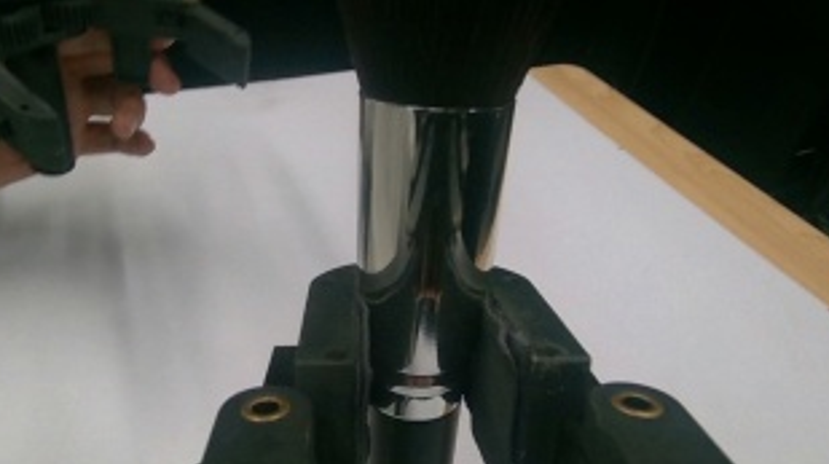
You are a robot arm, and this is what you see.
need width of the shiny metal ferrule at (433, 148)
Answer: That'd be about 0.7 inches.
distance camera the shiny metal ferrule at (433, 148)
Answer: Roughly 2.9 inches from the viewpoint.
